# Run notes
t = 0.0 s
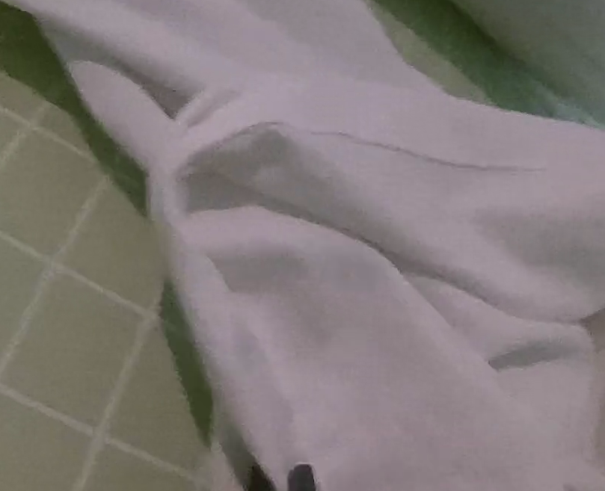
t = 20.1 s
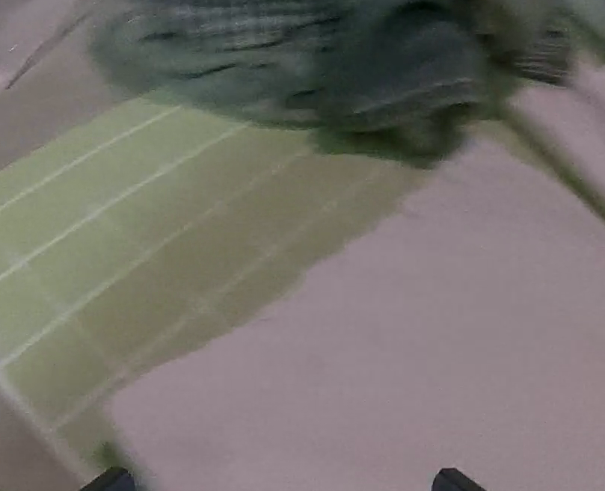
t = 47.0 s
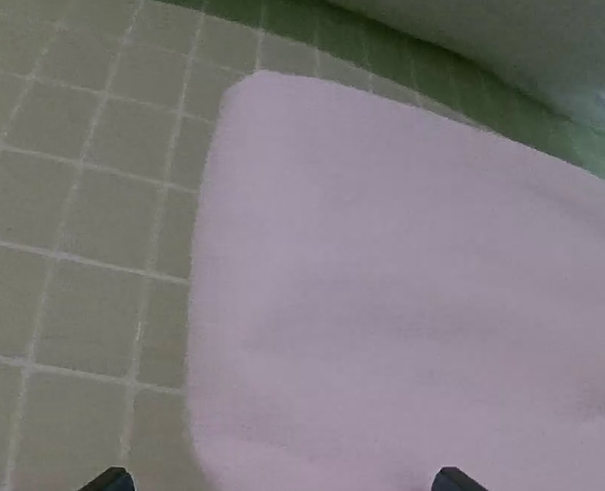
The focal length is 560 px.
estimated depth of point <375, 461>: 17.0 centimetres.
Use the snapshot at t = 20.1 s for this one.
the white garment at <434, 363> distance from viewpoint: 24.5 centimetres.
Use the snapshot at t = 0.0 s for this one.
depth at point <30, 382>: 15.3 centimetres.
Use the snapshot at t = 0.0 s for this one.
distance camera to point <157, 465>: 16.2 centimetres.
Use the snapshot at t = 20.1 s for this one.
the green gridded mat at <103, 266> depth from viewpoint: 24.2 centimetres.
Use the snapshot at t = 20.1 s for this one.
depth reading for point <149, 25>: 30.2 centimetres.
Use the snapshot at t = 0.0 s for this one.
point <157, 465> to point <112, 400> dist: 2.5 centimetres.
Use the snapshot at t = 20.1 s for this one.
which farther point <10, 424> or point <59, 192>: Point <59, 192>.
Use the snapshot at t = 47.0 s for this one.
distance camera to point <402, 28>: 40.4 centimetres.
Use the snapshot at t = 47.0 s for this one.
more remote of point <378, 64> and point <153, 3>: Point <378, 64>.
